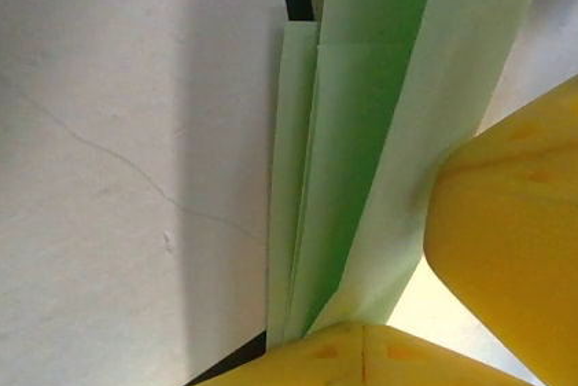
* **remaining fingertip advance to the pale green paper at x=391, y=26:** 0.5 in
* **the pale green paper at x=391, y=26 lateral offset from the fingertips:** 0.2 in right
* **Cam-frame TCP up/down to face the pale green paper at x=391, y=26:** Up
